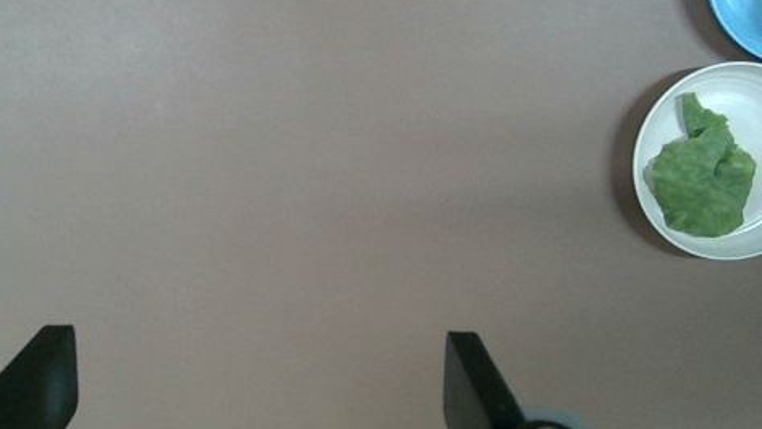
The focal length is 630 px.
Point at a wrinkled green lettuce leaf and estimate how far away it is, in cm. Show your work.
Location: (701, 175)
Edges: (678, 230), (727, 128)
Span in the image = √((727 − 678)² + (230 − 128)²) = 113 px
Actual span ≈ 11.3 cm
Depth = focal length × actual span / span in the image = 630 × 11.3 / 113 = 63.0 cm
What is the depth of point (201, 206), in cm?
65.3
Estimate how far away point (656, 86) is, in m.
0.64
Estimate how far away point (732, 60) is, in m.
0.63
